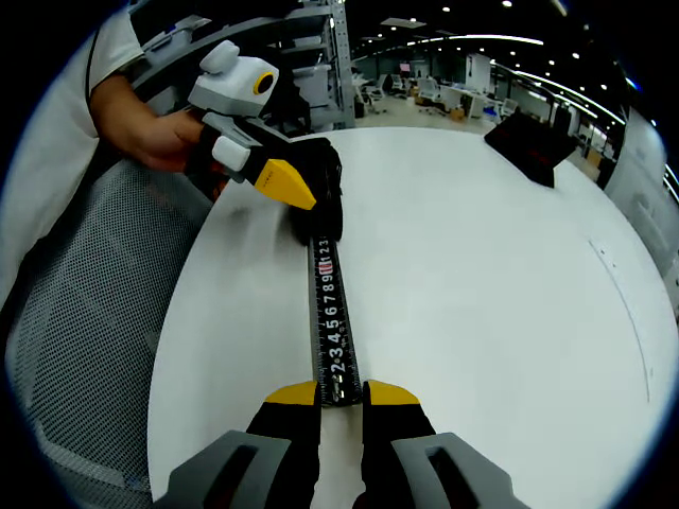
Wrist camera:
the blade @ column 331, row 330 depth (from camera) - 5.0in.
the blade @ column 331, row 330 / the case @ column 319, row 186 distance - 4.5in.
the surface at column 412, row 365/the surface at column 305, row 207 closer to camera - The surface at column 412, row 365.
the case @ column 319, row 186 distance to camera - 6.9in.
the surface at column 271, row 161 depth estimate - 6.0in.
